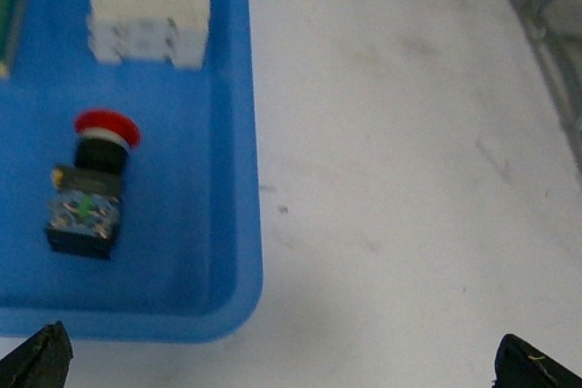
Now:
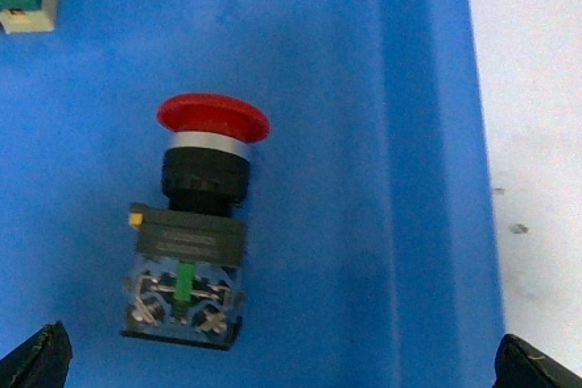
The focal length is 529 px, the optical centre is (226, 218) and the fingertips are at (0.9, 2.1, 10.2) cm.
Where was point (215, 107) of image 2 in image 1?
[110, 117]
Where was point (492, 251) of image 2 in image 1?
[257, 206]
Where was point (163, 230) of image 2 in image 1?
[74, 177]
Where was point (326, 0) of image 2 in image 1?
[180, 81]
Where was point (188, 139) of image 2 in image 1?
[92, 132]
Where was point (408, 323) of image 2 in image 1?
[214, 248]
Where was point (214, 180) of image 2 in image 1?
[106, 154]
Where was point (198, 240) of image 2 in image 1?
[95, 183]
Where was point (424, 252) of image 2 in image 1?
[223, 210]
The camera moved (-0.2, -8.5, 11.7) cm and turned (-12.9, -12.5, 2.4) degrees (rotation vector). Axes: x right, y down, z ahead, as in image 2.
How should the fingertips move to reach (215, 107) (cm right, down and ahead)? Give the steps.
In image 1: (110, 117)
Lens distortion: small
With the camera's turn undone = (110, 117) rotated by (12.9, 12.5, -2.4) degrees = (217, -7)
Shift in y = -7 - 107 = -114 px
Pixels from centre = -7 - 218 = -225 px
Depth = (focal length × move down - pixels from centre × move ahead) / shift = (529 × (-8.5) - (-225) × 11.7) / (-114) = (-4496.5 - (-2632.5)) / (-114) = -1864 / (-114) = 16.4 cm
Right of the camera = (x - centre x) × depth / focal length = (215 - 226) × 16.4 / 529 = -0.3 cm
Down from the camera = (y - centre y) × depth / focal length = (107 - 218) × 16.4 / 529 = -3.4 cm
Offset = (right, down, depth) - fingertips = (-0.3, -3.4, 16.4) - (0.9, 2.1, 10.2) = (-1.2, -5.5, 6.2) cm
Would closing now pinch that exact spot? no
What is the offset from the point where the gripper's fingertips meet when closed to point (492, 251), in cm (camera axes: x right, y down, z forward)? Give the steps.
In image 1: (257, 206)
Lens distortion: small
With the camera's turn undone = (257, 206) rotated by (12.9, 12.5, -2.4) degrees = (376, 77)
Shift in y = 77 - 251 = -174 px
Pixels from centre = 77 - 218 = -141 px
Depth = (focal length × move down - pixels from centre × move ahead) / shift = (529 × (-8.5) - (-141) × 11.7) / (-174) = (-4496.5 - (-1649.7)) / (-174) = -2846.8 / (-174) = 16.4 cm
Right of the camera = (x - centre x) × depth / focal length = (492 - 226) × 16.4 / 529 = 8.2 cm
Down from the camera = (y - centre y) × depth / focal length = (251 - 218) × 16.4 / 529 = 1.0 cm
Offset = (right, down, depth) - fingertips = (8.2, 1.0, 16.4) - (0.9, 2.1, 10.2) = (7.3, -1.1, 6.2) cm
Would closing now pinch that exact spot? no
